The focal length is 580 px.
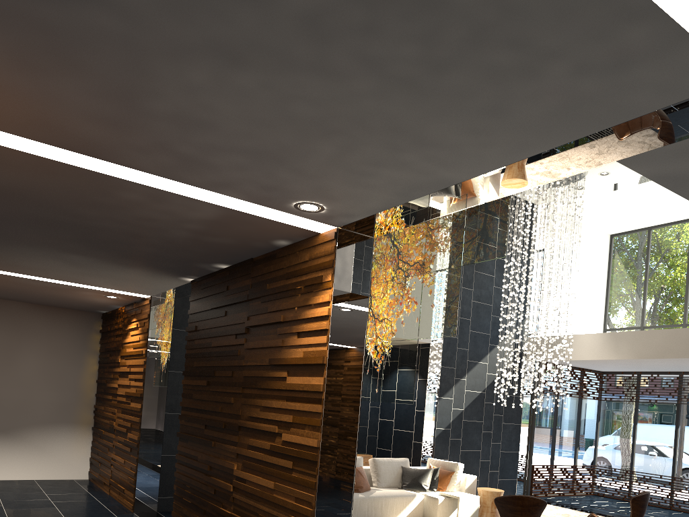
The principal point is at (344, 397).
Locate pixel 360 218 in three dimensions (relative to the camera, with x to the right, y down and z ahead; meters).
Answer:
(0.10, -1.14, 3.69)

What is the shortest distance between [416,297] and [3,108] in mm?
3314

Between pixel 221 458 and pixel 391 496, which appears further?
pixel 391 496

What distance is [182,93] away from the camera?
2315 millimetres

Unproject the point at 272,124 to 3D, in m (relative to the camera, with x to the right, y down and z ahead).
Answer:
(-0.31, -1.18, 2.51)

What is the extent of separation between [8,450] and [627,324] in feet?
40.4

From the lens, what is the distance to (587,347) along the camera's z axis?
11.0 meters

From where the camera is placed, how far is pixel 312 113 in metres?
2.39

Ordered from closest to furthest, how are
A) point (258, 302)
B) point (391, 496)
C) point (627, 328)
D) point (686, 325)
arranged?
point (258, 302), point (391, 496), point (686, 325), point (627, 328)

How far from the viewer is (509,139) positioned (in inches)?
97.6

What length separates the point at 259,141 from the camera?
2.69 m

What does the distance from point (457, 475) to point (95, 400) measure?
6099 millimetres

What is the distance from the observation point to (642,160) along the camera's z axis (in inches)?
101

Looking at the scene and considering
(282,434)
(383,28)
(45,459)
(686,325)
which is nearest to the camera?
(383,28)

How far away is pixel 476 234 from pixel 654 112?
238 cm

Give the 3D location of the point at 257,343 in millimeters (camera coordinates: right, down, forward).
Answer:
(-713, -444, 4746)

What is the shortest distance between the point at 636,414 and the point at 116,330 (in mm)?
10472

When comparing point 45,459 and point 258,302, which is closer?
point 258,302

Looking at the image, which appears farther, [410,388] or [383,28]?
[410,388]

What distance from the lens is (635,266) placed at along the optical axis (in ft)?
41.7

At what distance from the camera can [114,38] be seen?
1977mm

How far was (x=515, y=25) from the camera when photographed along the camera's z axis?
1.75 meters

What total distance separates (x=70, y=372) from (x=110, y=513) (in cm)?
329
